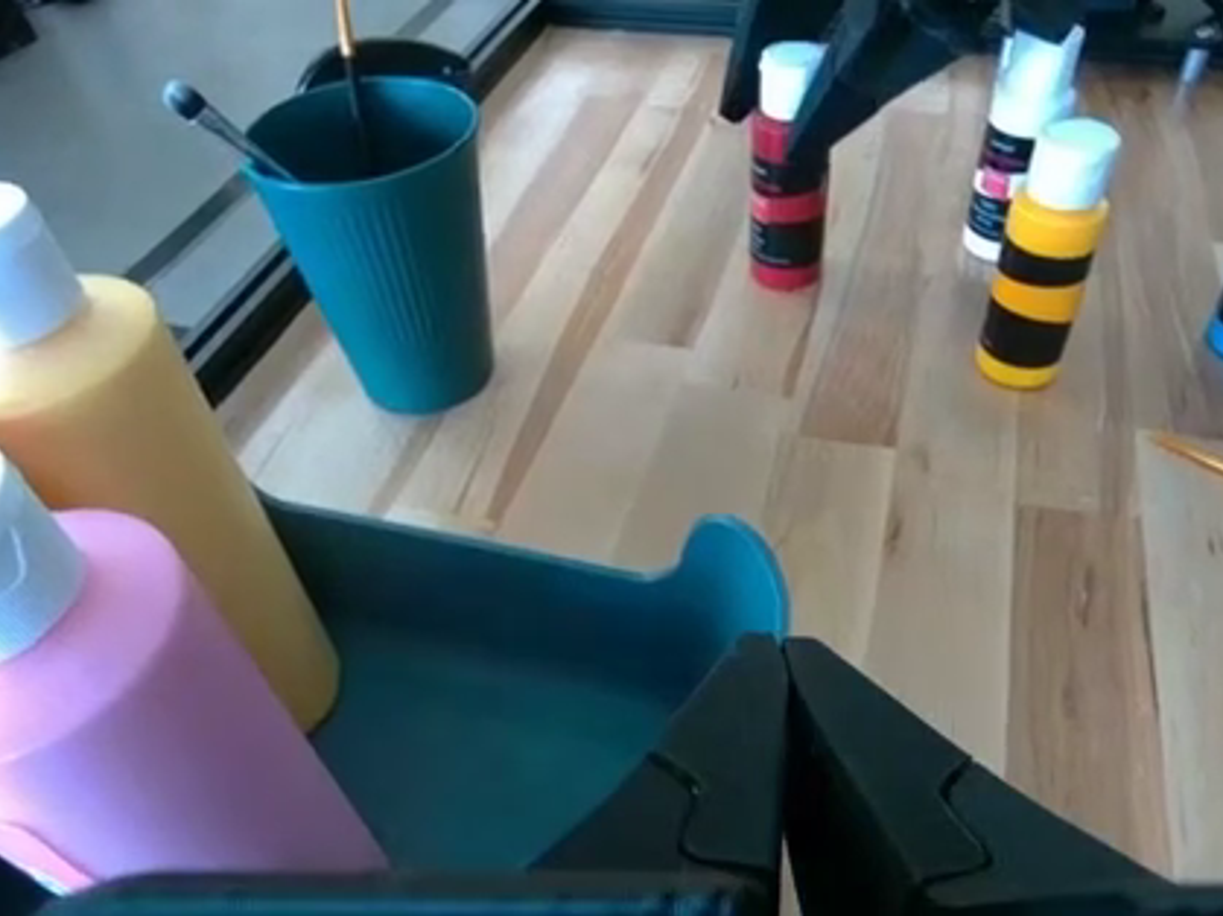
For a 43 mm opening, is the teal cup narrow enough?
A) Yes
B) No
B)
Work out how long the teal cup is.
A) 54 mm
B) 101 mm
B)
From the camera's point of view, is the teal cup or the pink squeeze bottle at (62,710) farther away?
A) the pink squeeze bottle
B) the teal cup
B)
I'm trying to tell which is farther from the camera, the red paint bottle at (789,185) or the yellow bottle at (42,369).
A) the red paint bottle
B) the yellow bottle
A)
